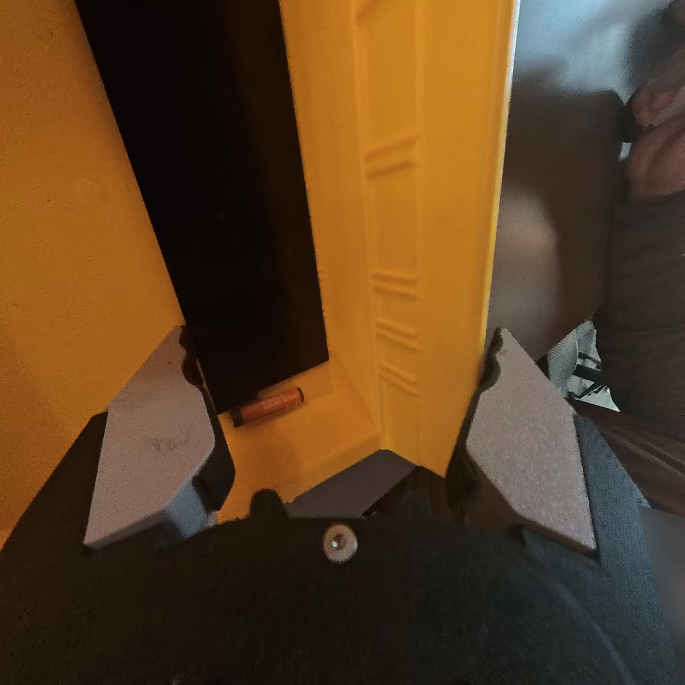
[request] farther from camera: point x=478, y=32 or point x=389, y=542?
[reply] point x=478, y=32
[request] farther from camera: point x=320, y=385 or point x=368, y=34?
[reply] point x=320, y=385
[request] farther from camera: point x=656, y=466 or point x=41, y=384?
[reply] point x=656, y=466
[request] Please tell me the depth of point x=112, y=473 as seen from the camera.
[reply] 6.4 cm
